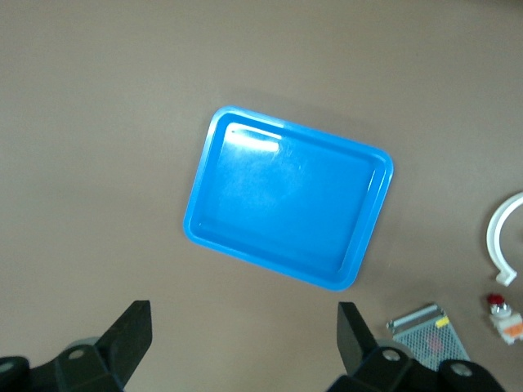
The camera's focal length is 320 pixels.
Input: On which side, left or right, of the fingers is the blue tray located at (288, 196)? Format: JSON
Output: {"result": "right"}
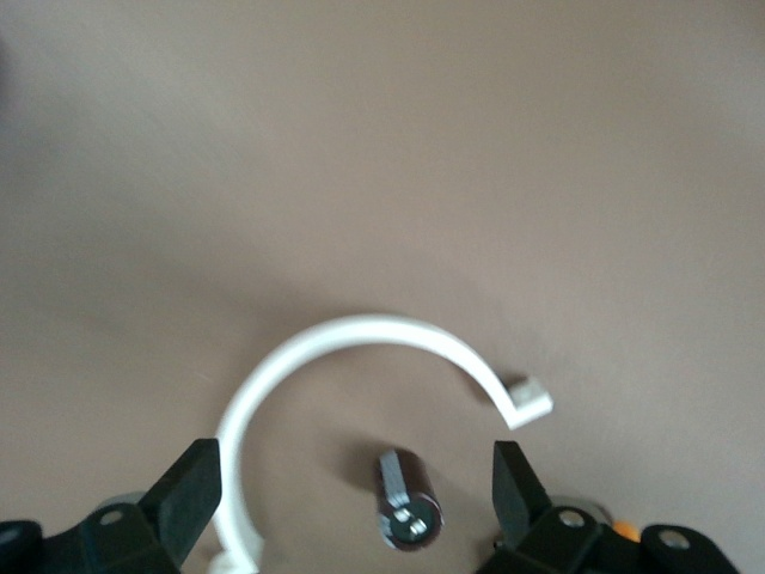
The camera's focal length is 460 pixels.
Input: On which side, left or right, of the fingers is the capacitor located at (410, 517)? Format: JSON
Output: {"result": "right"}
